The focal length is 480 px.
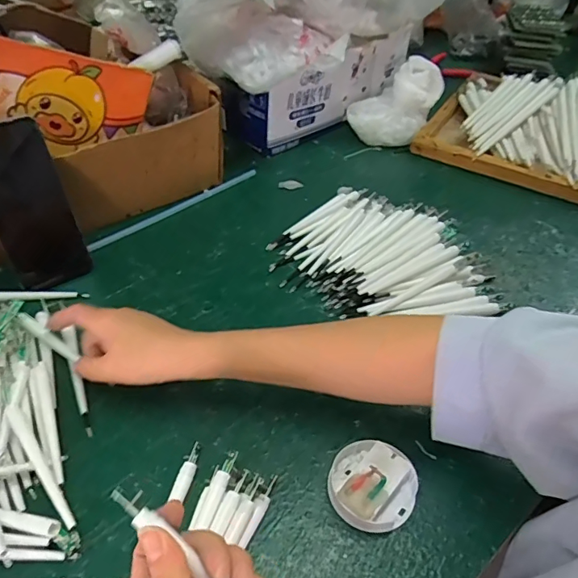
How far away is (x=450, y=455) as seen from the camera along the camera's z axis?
38.6 centimetres

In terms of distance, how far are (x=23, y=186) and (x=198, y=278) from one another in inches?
22.38

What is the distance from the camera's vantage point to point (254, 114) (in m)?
0.688

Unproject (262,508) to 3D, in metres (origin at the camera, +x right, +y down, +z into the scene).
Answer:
(-0.019, 0.160, 0.339)

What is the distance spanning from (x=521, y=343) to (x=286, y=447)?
0.198 m

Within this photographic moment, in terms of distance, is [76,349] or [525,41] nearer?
[76,349]

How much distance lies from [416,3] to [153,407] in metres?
0.614

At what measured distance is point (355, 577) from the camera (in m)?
0.320

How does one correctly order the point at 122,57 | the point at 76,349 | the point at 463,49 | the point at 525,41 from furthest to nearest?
1. the point at 463,49
2. the point at 525,41
3. the point at 122,57
4. the point at 76,349

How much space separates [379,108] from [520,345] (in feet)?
1.662

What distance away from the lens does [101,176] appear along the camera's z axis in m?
0.525

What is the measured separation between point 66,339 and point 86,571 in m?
0.204

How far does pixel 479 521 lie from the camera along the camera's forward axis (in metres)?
0.352

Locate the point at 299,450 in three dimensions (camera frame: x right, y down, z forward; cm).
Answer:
(0.8, 13.3, 38.9)

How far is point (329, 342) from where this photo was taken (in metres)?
0.351

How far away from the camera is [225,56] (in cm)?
60.5

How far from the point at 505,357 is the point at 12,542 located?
1.143 ft

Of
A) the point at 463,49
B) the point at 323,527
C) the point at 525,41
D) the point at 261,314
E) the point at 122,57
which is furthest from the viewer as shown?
the point at 463,49

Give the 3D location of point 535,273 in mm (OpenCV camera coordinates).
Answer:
(281, -17, 557)

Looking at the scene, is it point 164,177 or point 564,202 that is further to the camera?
point 564,202

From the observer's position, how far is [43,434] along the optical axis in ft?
1.204

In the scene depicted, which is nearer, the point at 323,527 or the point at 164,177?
the point at 323,527

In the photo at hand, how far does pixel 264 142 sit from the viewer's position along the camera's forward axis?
0.712 metres
